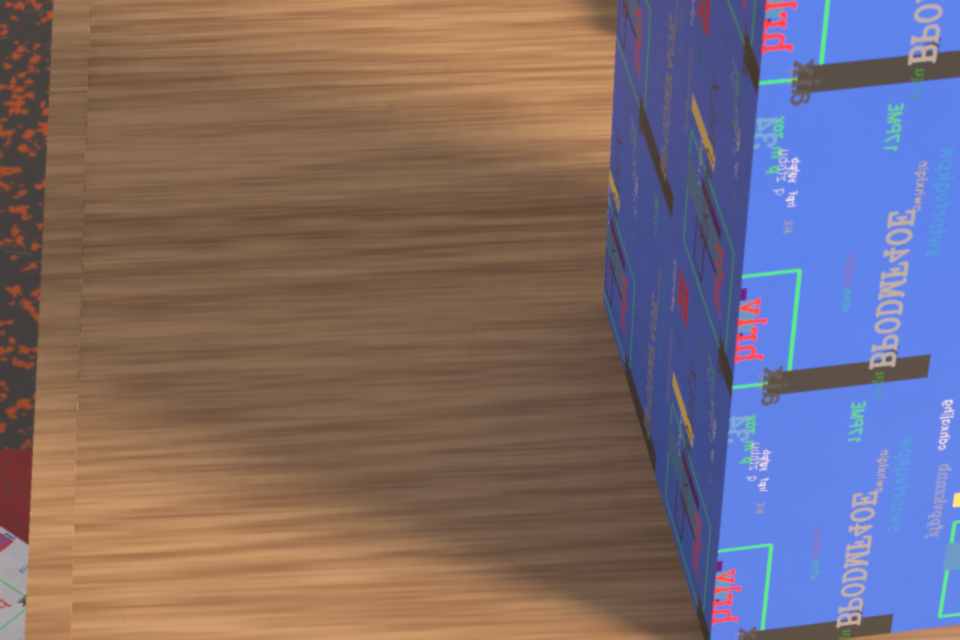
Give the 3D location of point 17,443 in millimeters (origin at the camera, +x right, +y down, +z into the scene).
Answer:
(-324, 87, 2265)

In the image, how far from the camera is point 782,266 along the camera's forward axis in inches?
19.73

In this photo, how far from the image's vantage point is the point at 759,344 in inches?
20.15

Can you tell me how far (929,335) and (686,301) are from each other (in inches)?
1.88

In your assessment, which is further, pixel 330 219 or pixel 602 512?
pixel 330 219

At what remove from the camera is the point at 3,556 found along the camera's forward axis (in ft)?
3.347

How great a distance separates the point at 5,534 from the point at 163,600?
46.6cm

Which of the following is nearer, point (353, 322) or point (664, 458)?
point (664, 458)

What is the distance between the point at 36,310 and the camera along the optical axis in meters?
2.366

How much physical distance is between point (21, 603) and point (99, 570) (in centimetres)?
43.8

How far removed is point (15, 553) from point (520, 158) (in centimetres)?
40.7

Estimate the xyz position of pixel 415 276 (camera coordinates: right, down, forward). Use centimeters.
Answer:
(-1.3, -0.9, 63.4)

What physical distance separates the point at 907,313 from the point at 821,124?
0.147 feet

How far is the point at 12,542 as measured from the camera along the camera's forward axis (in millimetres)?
1025

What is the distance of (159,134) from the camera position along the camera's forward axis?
2.182 ft

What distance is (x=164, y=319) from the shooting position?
624 millimetres

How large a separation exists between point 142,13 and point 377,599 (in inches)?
6.98

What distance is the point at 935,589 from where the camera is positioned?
56.0 cm

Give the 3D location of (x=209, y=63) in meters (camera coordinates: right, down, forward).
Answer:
(-0.057, -0.054, 0.683)

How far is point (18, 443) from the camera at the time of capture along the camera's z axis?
2.265 metres
